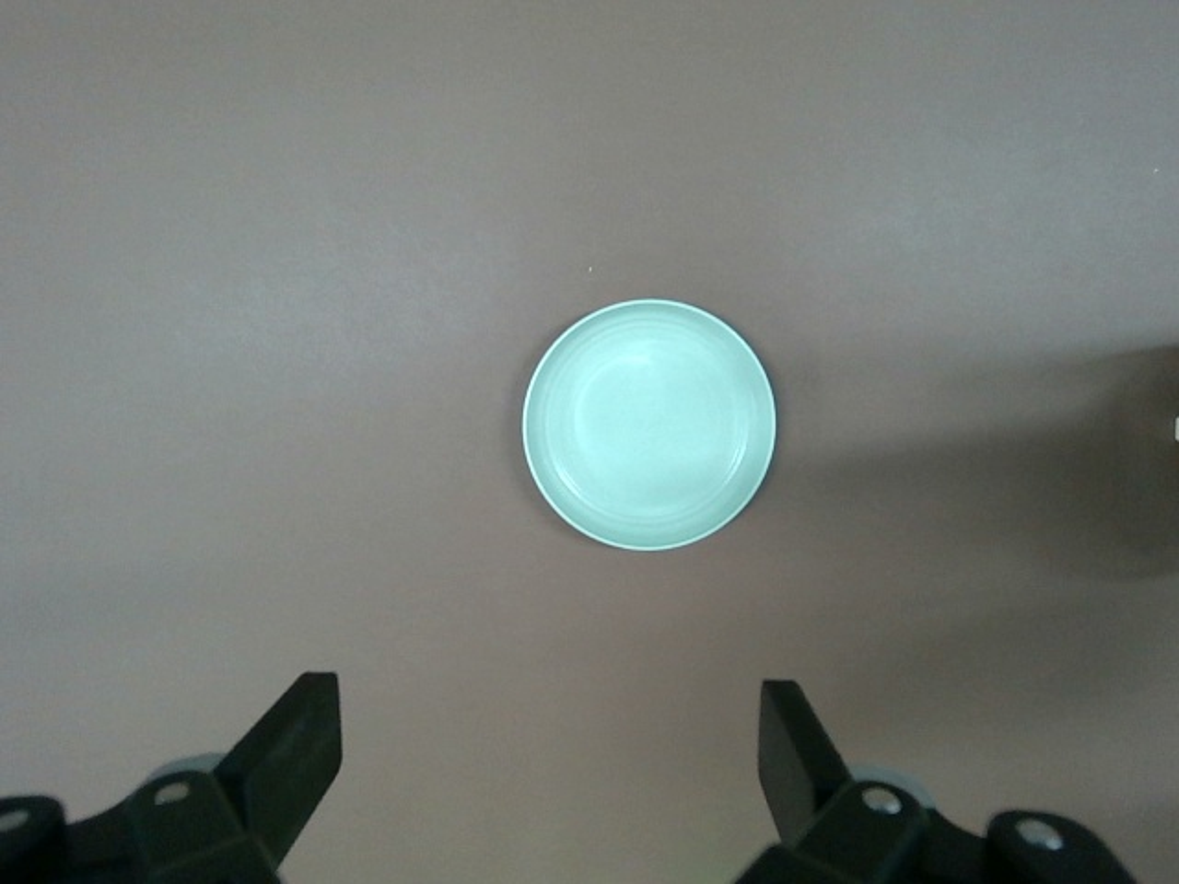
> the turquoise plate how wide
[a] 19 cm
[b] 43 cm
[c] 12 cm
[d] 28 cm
a
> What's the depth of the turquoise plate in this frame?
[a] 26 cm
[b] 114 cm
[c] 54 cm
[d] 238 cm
c
